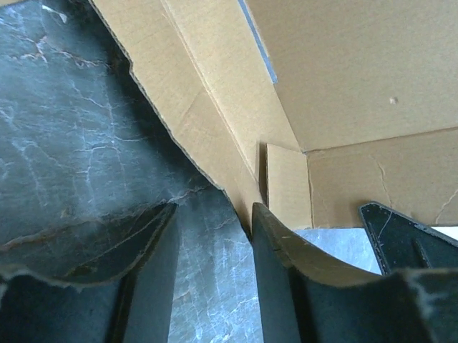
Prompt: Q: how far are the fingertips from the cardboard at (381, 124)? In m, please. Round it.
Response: I estimate 0.13 m.

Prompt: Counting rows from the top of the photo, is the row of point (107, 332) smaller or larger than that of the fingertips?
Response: The row number is larger for point (107, 332).

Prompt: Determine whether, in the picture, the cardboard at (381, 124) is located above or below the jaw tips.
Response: In the picture, the cardboard at (381, 124) is above the jaw tips.

